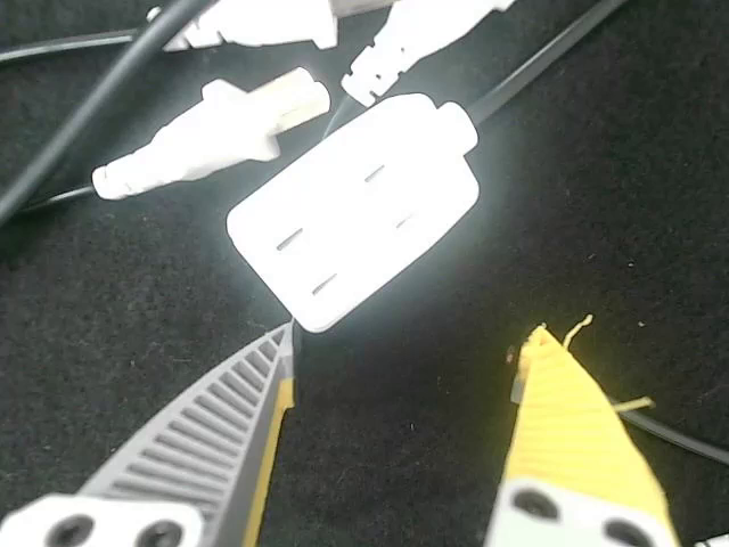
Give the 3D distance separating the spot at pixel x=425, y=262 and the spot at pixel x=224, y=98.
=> 6.1 centimetres
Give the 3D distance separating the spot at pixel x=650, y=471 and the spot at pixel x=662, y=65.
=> 11.0 centimetres
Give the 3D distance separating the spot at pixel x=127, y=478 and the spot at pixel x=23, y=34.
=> 9.7 centimetres
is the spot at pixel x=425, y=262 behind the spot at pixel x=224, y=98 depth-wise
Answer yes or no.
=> yes
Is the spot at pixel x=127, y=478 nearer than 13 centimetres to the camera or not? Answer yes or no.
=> yes
